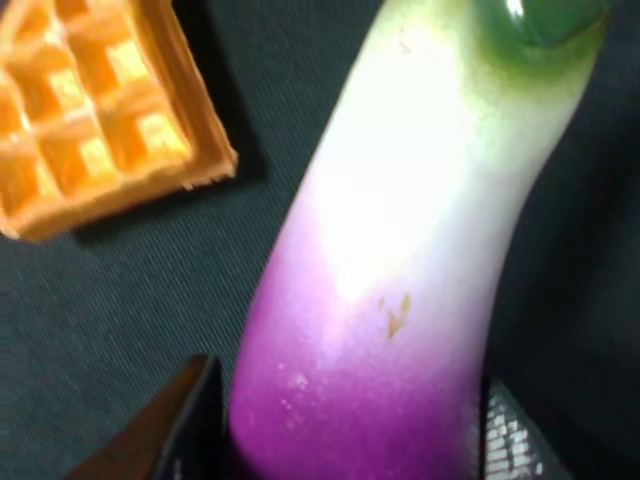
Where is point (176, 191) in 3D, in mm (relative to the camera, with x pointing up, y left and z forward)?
(18, 54, 226)

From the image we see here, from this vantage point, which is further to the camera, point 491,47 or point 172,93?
point 172,93

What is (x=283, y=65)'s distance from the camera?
8.20 inches

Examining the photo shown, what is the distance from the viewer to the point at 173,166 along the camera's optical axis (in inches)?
7.50

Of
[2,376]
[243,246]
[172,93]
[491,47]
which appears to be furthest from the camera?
[2,376]

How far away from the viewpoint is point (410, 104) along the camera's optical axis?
85 mm

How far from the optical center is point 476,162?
0.085 metres

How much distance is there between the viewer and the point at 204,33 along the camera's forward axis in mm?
212

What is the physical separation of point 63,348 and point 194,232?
0.076 m

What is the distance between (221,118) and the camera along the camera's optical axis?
0.217 metres

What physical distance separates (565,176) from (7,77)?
179 mm

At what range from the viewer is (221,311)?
0.757 ft

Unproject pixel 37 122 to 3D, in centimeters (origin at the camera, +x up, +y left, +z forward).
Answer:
(3.8, 9.0, 19.5)

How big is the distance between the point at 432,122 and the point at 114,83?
0.140 meters

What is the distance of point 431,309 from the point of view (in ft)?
0.283

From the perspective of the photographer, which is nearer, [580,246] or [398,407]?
[398,407]

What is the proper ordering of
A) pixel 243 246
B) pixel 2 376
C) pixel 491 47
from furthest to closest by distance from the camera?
pixel 2 376 → pixel 243 246 → pixel 491 47

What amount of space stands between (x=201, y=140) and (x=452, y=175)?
0.123 metres

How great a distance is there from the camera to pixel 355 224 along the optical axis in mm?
87

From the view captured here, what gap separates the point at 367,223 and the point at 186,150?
0.380 ft

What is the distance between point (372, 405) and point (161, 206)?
16.2cm

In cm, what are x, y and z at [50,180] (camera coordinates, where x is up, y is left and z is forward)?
(2.0, 8.8, 19.9)

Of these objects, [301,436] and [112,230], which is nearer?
[301,436]
